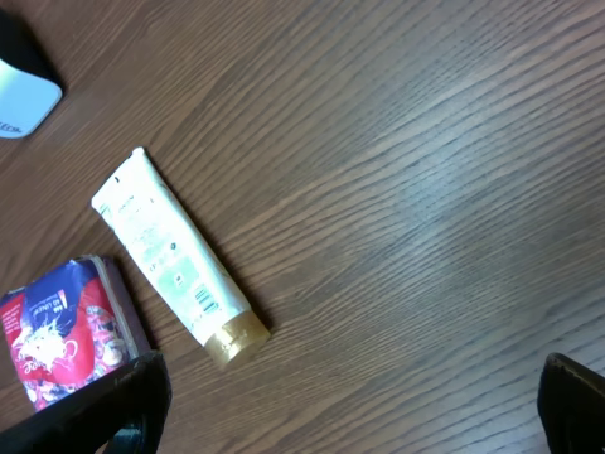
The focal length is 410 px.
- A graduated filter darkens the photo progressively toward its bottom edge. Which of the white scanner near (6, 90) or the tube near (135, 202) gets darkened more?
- the tube
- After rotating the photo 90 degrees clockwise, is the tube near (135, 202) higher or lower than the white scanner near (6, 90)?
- lower
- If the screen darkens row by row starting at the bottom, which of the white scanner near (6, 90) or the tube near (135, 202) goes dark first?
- the tube
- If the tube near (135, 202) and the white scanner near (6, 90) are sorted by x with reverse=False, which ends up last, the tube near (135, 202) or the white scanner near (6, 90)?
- the tube
